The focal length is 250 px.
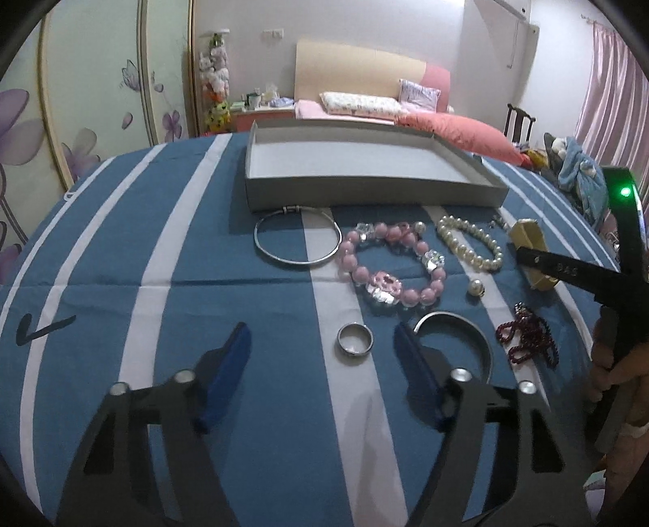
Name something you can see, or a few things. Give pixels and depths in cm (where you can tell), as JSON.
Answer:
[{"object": "pearl bracelet", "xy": [471, 243]}, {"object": "loose pearl earring", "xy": [476, 288], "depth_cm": 16.8}, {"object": "silver cuff", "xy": [460, 321], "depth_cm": 14.8}, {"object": "pink bead bracelet", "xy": [390, 264]}, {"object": "thin silver bangle", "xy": [298, 239]}, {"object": "empty grey tray", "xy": [365, 195], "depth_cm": 22.7}]

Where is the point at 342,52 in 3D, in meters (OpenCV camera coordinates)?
(0.153, -1.750, 1.503)

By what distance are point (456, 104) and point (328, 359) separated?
2.86m

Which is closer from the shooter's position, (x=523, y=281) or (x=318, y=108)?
(x=523, y=281)

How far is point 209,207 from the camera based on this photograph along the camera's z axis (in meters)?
0.22

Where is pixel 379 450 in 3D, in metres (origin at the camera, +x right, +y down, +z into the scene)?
(0.028, 0.094, 0.099)

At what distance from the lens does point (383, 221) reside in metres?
0.22

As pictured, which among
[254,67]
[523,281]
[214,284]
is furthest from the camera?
[254,67]

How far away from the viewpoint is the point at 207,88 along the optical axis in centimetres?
143.7

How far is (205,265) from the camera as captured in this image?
0.17m

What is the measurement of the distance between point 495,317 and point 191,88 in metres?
2.33

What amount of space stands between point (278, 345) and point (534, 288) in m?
0.24

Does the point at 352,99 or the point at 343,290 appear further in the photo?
the point at 352,99

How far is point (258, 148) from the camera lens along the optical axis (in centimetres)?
32.2

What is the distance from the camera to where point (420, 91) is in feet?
5.58

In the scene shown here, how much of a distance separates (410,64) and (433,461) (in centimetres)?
252.8

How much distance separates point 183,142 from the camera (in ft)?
1.15

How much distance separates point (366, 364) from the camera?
0.434 ft
